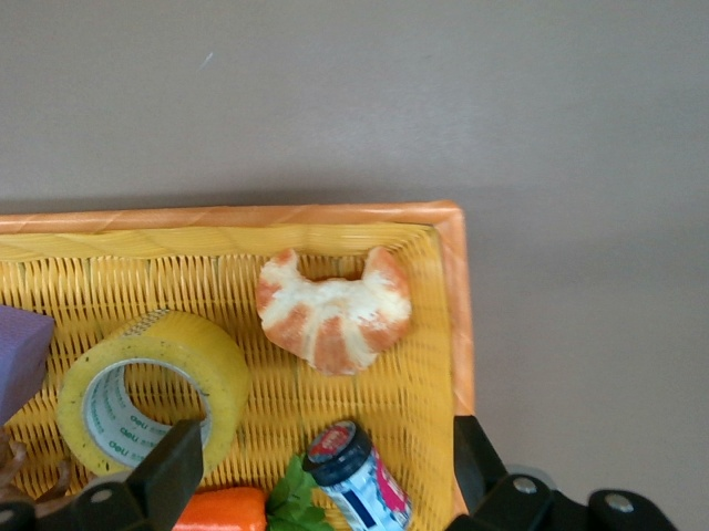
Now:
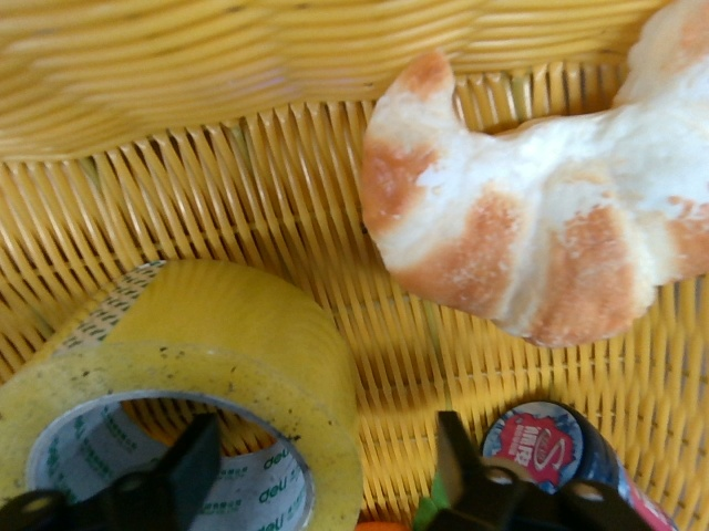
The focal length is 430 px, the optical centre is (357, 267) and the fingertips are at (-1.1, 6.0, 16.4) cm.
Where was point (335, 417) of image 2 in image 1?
[226, 387]
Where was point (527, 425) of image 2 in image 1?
[335, 430]
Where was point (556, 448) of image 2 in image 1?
[341, 439]
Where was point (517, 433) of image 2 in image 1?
[329, 434]
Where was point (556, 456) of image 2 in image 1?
[339, 442]
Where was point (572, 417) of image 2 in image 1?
[354, 426]
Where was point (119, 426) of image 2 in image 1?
[120, 392]
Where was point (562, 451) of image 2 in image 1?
[342, 440]
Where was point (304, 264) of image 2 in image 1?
[234, 324]
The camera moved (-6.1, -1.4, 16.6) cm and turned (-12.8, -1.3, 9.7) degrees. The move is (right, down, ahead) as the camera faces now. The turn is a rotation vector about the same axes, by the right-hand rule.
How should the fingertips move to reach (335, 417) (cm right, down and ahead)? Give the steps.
Same point in image 1: (226, 387)
Lens distortion: small
Without the rotation = (226, 387) rotated by (12.8, 1.3, -9.7) degrees = (255, 306)
Disparity in y = 306 − 417 = -111 px
Pixels from centre = 306 − 267 = 39 px
Depth = (focal length × move down − pixels from centre × move ahead) / disparity = (430 × (-1.4) − 39 × 16.6) / (-111) = (-602 − 647.4) / (-111) = -1249.4 / (-111) = 11.3 cm
Right of the camera = (x − centre x) × depth / focal length = (335 − 357) × 11.3 / 430 = -0.6 cm
Down from the camera = (y − centre y) × depth / focal length = (417 − 267) × 11.3 / 430 = 3.9 cm
From the fingertips = (right, down, depth) − fingertips = (-0.6, 3.9, 11.3) − (-1.1, 6.0, 16.4) = (0.5, -2.1, -5.1) cm
Would closing now pinch that exact spot? no
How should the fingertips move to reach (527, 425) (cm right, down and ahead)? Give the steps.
Same point in image 1: (335, 430)
Lens distortion: small
Without the rotation = (335, 430) rotated by (12.8, 1.3, -9.7) degrees = (364, 328)
Disparity in x = 364 − 527 = -163 px
Pixels from centre = 364 − 357 = 7 px
Depth = (focal length × move right − pixels from centre × move ahead) / disparity = (430 × (-6.1) − 7 × 16.6) / (-163) = (-2623 − 116.2) / (-163) = -2739.2 / (-163) = 16.8 cm
Right of the camera = (x − centre x) × depth / focal length = (527 − 357) × 16.8 / 430 = 6.6 cm
Down from the camera = (y − centre y) × depth / focal length = (425 − 267) × 16.8 / 430 = 6.2 cm
From the fingertips = (right, down, depth) − fingertips = (6.6, 6.2, 16.8) − (-1.1, 6.0, 16.4) = (7.7, 0.2, 0.4) cm
Would closing now pinch that exact spot? no
